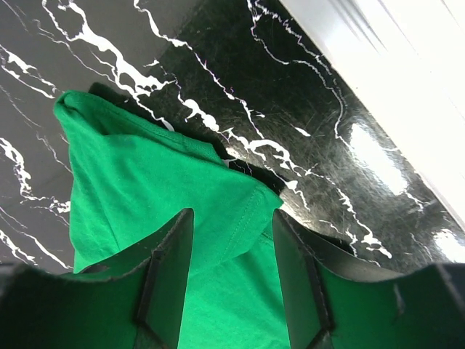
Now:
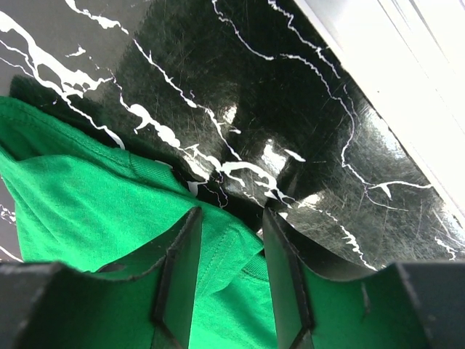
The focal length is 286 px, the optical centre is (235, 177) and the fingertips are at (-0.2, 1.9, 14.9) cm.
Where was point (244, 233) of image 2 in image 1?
[268, 194]
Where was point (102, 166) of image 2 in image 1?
[161, 143]
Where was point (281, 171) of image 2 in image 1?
[293, 145]
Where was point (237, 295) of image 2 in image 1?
[256, 264]
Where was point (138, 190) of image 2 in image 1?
[187, 161]
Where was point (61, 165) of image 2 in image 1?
[129, 143]
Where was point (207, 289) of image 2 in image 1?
[235, 248]
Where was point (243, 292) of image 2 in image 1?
[261, 261]
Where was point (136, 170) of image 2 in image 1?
[186, 146]
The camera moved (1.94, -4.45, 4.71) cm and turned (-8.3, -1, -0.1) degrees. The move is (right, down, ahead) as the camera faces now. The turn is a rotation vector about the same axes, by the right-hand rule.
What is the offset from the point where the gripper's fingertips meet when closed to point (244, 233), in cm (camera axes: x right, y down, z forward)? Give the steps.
Match in image 1: (268, 194)
Lens distortion: small
Corrected for the turn = (268, 194) rotated by (8.3, 1, 0.1) degrees = (273, 153)
Disparity in y = 153 − 233 = -80 px
Pixels from centre = 153 − 177 = -24 px
Depth = (focal length × move down − pixels from centre × move ahead) / disparity = (286 × (-4.45) − (-24) × 4.71) / (-80) = (-1272.7 − (-113.04)) / (-80) = -1159.66 / (-80) = 14.5 cm
Right of the camera = (x − centre x) × depth / focal length = (244 − 235) × 14.5 / 286 = 0.5 cm
Down from the camera = (y − centre y) × depth / focal length = (233 − 177) × 14.5 / 286 = 2.8 cm
Offset = (right, down, depth) − fingertips = (0.5, 2.8, 14.5) − (-0.2, 1.9, 14.9) = (0.7, 0.9, -0.4) cm
Between the fingers? yes
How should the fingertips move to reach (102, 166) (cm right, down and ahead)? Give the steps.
Match in image 1: (161, 143)
Lens distortion: small
Corrected for the turn = (161, 143) rotated by (8.3, 1, 0.1) degrees = (164, 100)
Disparity in y = 100 − 166 = -66 px
Pixels from centre = 100 − 177 = -77 px
Depth = (focal length × move down − pixels from centre × move ahead) / disparity = (286 × (-4.45) − (-77) × 4.71) / (-66) = (-1272.7 − (-362.67)) / (-66) = -910.03 / (-66) = 13.8 cm
Right of the camera = (x − centre x) × depth / focal length = (102 − 235) × 13.8 / 286 = -6.4 cm
Down from the camera = (y − centre y) × depth / focal length = (166 − 177) × 13.8 / 286 = -0.5 cm
Offset = (right, down, depth) − fingertips = (-6.4, -0.5, 13.8) − (-0.2, 1.9, 14.9) = (-6.2, -2.4, -1.1) cm
Between the fingers? no
